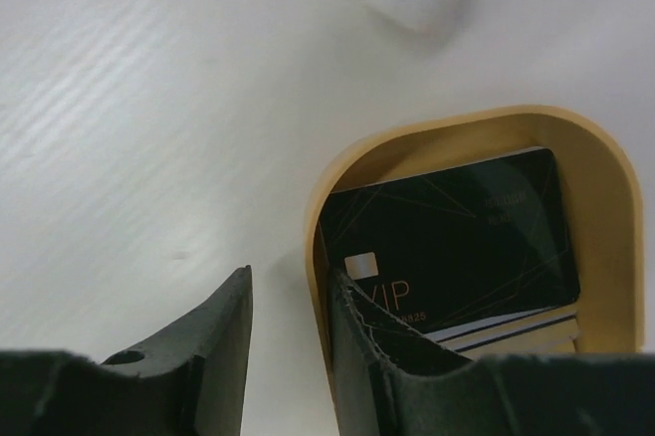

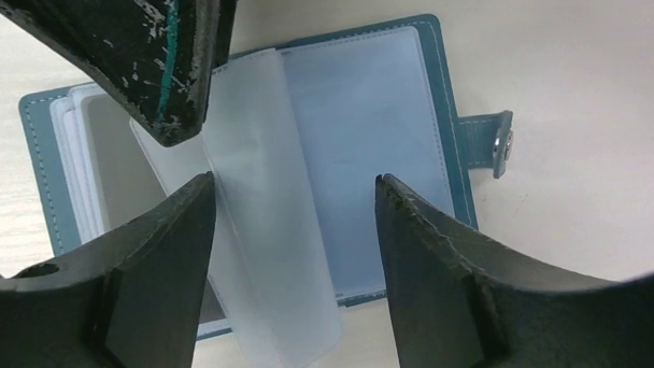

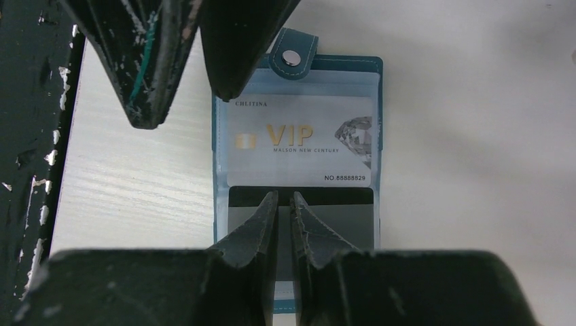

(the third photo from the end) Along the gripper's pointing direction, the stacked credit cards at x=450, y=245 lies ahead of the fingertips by 1.5 centimetres.
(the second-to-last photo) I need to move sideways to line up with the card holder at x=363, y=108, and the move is 2.6 centimetres to the right.
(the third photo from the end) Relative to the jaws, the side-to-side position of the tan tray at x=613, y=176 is 11.9 centimetres to the right.
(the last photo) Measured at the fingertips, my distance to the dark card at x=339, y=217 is 4.2 centimetres.
